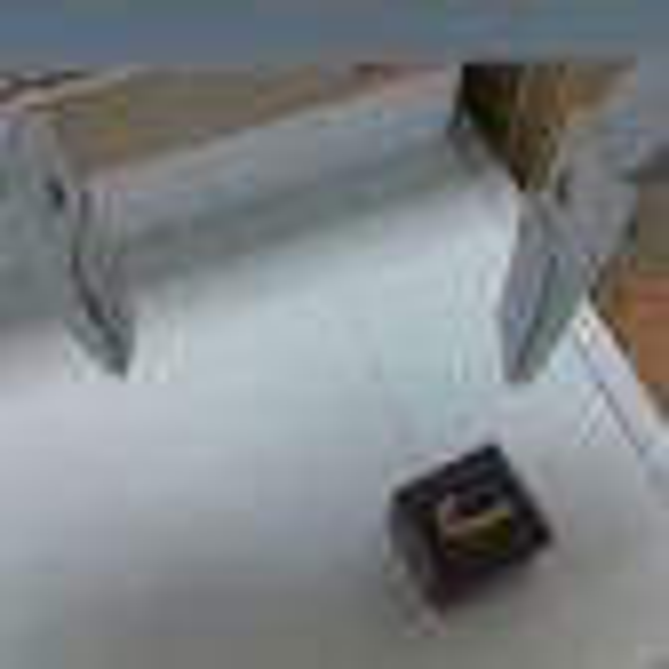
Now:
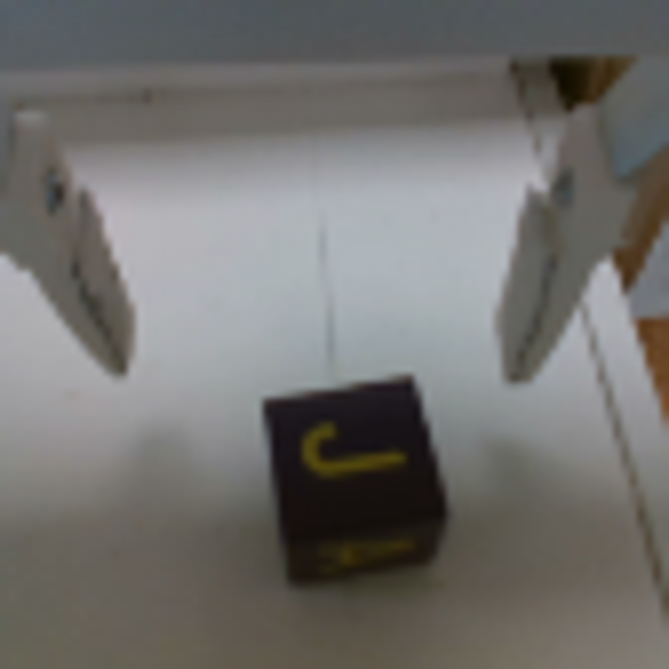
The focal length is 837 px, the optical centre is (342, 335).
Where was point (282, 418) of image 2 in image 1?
[415, 501]
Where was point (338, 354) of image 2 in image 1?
[404, 421]
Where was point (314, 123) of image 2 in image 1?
[310, 224]
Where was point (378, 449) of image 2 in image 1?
[491, 505]
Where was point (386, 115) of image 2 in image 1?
[365, 202]
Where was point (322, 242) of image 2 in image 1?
[356, 329]
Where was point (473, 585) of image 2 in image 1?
[565, 571]
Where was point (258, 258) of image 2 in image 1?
[312, 357]
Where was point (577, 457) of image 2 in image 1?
[604, 453]
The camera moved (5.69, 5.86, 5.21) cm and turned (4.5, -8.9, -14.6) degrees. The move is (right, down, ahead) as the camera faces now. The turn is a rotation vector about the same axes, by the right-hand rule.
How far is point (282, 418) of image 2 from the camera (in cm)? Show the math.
Same point in image 1: (415, 501)
Lens distortion: small
Corrected for the turn = (415, 501) rotated by (-4.5, 8.9, 14.6) degrees = (495, 605)
Disparity in x = 495 - 282 = 213 px
Pixels from centre = 495 - 342 = 153 px
Depth = (focal length * move right - pixels from centre * move ahead) / disparity = (837 * 5.69 - 153 * 5.21) / 213 = (4762.53 - 797.13) / 213 = 3965.4 / 213 = 18.6 cm
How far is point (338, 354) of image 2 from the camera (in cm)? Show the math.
Same point in image 1: (404, 421)
Lens distortion: small
Corrected for the turn = (404, 421) rotated by (-4.5, 8.9, 14.6) degrees = (504, 520)
Disparity in x = 504 - 338 = 166 px
Pixels from centre = 504 - 342 = 162 px
Depth = (focal length * move right - pixels from centre * move ahead) / disparity = (837 * 5.69 - 162 * 5.21) / 166 = (4762.53 - 844.02) / 166 = 3918.51 / 166 = 23.6 cm
